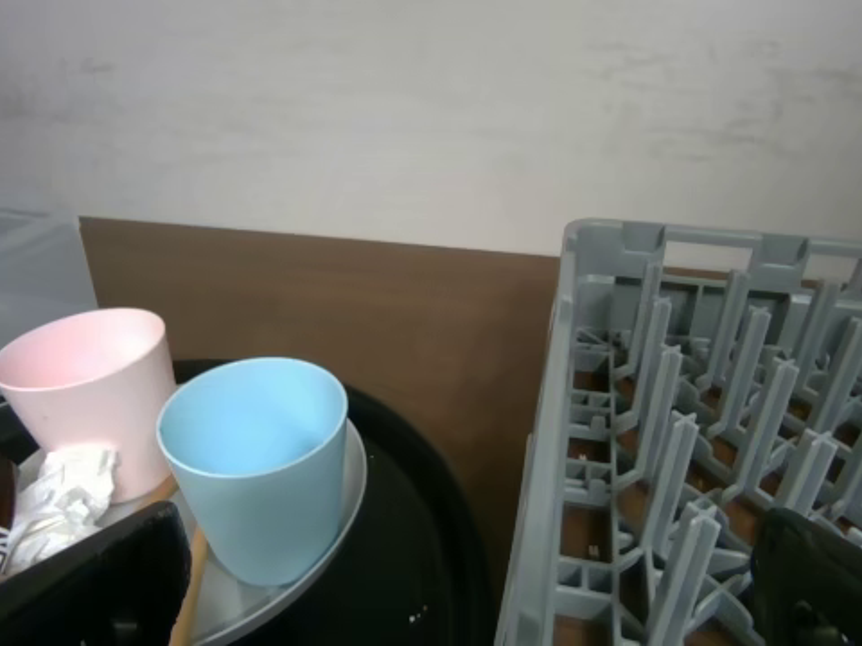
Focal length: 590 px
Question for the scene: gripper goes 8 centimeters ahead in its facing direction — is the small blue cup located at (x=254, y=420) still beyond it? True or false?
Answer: True.
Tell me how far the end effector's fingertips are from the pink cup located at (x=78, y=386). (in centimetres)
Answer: 23.7 centimeters.
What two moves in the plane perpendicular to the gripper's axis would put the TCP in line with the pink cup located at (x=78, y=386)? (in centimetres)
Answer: 17.2 centimeters to the left / 6.3 centimeters down.
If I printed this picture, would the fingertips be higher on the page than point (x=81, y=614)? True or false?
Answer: True.
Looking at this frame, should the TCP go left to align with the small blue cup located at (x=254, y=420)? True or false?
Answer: True.
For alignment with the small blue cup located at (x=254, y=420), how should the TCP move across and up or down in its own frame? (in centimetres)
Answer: 10.0 centimeters to the left / 8.7 centimeters down.
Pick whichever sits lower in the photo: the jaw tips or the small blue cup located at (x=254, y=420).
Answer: The jaw tips.
